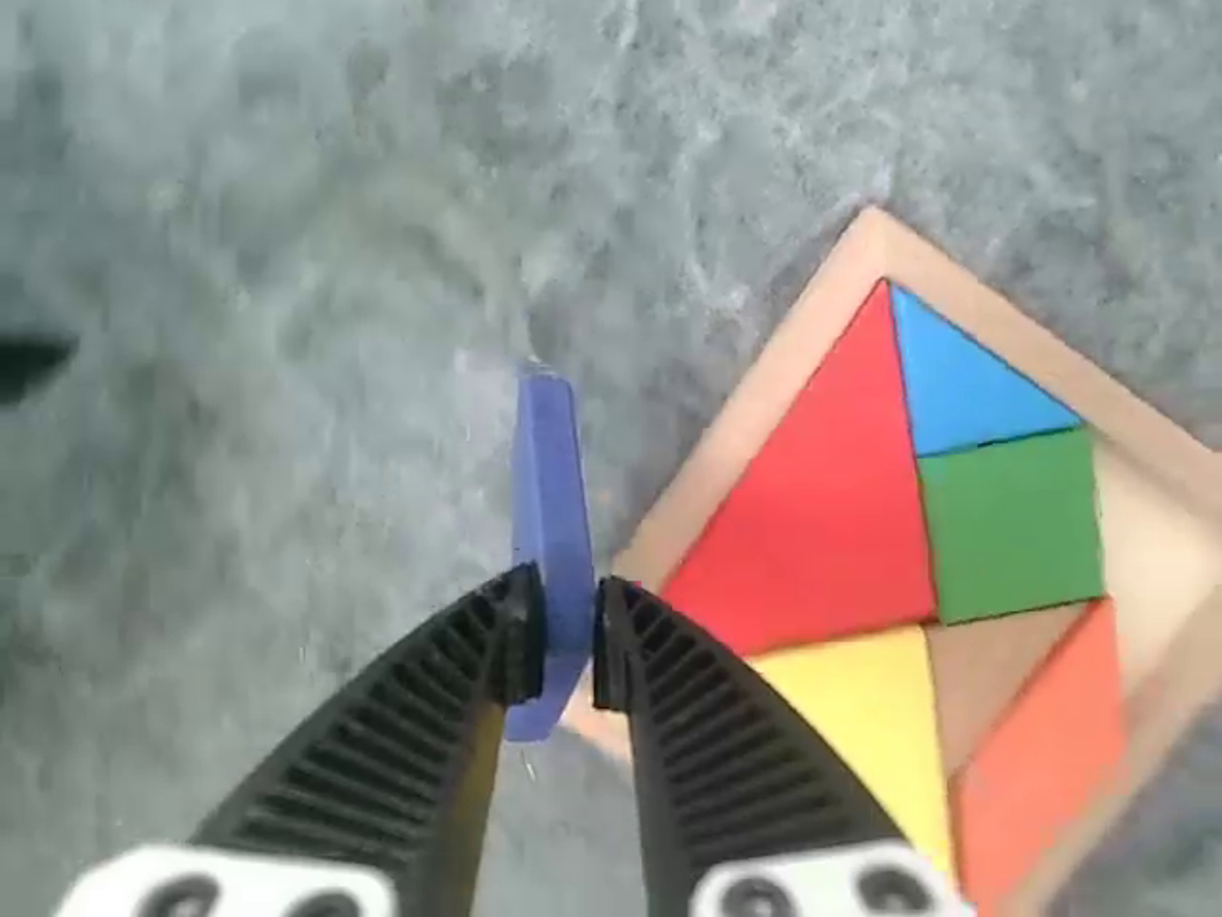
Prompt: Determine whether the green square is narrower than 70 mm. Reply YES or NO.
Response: YES

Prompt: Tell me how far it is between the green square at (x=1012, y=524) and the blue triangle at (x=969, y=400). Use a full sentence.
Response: The actual distance between the green square at (x=1012, y=524) and the blue triangle at (x=969, y=400) is close to 27 mm.

